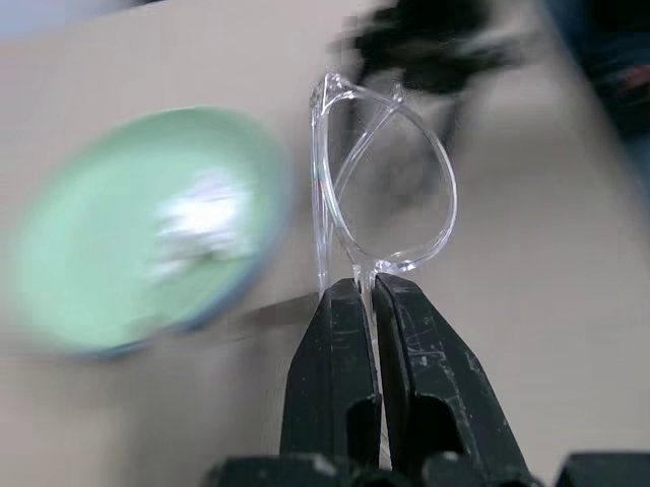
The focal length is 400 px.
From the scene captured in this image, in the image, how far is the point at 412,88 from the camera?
0.676ft

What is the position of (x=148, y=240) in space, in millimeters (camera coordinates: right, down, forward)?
(-117, -3, 266)

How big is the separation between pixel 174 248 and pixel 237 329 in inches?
2.86

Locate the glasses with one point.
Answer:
(381,187)

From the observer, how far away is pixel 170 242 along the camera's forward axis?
26.0 centimetres

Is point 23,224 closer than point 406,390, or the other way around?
point 406,390

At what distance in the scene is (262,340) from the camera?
220mm

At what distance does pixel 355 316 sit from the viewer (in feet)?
0.253

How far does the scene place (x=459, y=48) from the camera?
0.188m

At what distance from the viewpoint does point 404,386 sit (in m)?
0.063

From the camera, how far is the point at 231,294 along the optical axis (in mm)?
233

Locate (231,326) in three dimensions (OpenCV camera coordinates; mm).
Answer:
(-53, 46, 228)

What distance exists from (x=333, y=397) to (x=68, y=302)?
0.813 feet

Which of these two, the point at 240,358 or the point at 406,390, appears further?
the point at 240,358

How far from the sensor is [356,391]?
0.061 meters

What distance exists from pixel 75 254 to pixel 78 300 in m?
0.042

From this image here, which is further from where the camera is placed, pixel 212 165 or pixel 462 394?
pixel 212 165

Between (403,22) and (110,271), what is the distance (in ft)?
0.746
